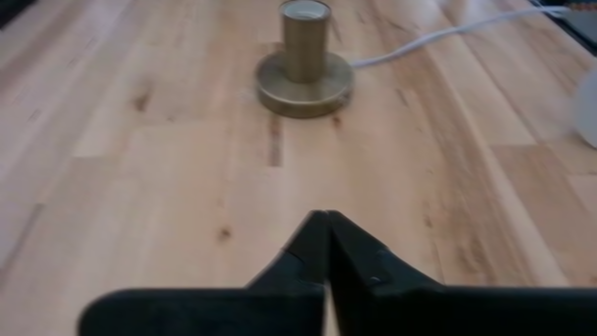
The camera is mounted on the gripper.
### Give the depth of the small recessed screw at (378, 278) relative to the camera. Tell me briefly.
0.061 m from the camera.

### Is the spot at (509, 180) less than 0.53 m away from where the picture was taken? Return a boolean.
true

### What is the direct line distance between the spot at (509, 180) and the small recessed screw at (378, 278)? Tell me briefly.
Around 0.237 m, point to point.

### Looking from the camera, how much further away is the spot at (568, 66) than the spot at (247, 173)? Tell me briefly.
0.094 m behind.

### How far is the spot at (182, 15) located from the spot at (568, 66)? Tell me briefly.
0.478 m

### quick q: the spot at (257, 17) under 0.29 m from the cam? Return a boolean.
false

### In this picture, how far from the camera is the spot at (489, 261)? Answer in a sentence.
The spot at (489, 261) sits about 0.201 m away.

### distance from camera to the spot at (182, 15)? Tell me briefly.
Roughly 0.427 m from the viewpoint.

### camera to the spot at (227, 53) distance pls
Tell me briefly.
0.366 m.

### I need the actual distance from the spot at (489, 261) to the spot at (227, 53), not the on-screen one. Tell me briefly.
Around 0.329 m, point to point.

